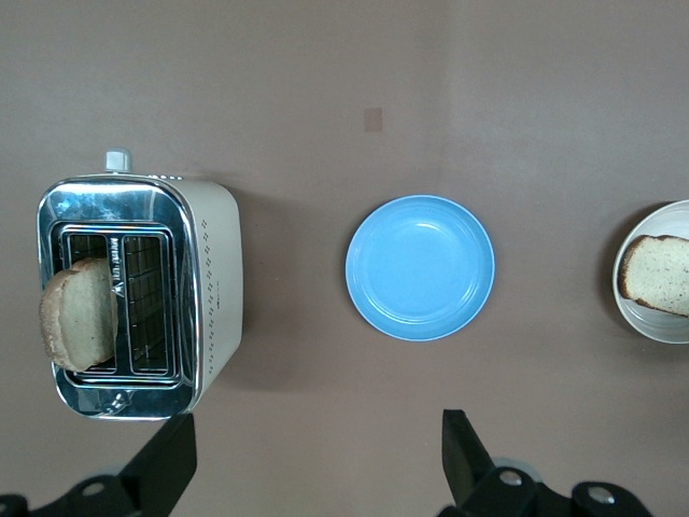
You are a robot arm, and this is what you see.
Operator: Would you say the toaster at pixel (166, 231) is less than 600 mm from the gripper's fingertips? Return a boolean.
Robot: true
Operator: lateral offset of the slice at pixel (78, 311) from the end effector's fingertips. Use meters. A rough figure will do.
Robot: left: 0.24 m
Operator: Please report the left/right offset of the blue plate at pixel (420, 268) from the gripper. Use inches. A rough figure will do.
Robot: right: 4 in
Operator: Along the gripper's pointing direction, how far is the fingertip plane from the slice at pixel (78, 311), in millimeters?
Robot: 220 mm
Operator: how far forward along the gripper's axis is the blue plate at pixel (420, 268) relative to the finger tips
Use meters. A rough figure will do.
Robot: 0.41 m
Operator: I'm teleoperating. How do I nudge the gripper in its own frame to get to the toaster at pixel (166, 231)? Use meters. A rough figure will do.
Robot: left: 0.16 m; up: 0.07 m; forward: 0.23 m
